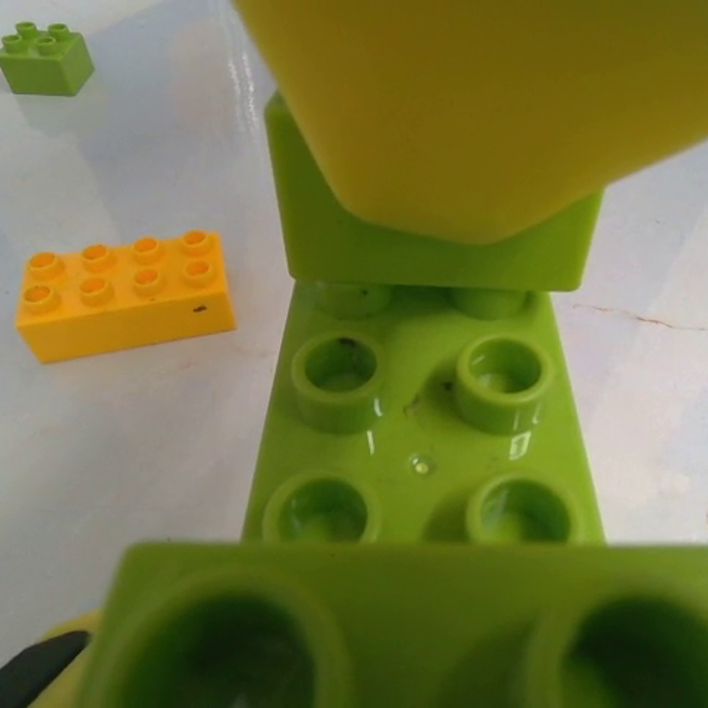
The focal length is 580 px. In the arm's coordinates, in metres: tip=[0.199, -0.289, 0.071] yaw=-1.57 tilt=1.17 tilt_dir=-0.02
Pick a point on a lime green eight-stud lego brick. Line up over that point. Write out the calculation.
Lime green eight-stud lego brick: at (422, 424)
Going straight down, the gripper lands at: (421, 569)
Error right in the image ~ -0.001 m
Error up in the image ~ 0.003 m
Image right, in the arm's axes = (cos(yaw), sin(yaw)) = (cos(-1.57), sin(-1.57)) = (0.001, -1.000)
Image up, in the arm's axes = (-sin(yaw), cos(yaw)) = (1.000, 0.001)
Move = error right * image right + error up * image up = -0.001 * (0.001, -1.000) + 0.003 * (1.000, 0.001) = (0.003, 0.001) m
New position = tip + move = (0.199, -0.289) + (0.003, 0.001) = (0.202, -0.288) m
Length of the move = sqrt(0.003**2 + 0.001**2) = 0.003 m
Already lined up (within 0.02 m)? 0.003 < 0.02, so yes
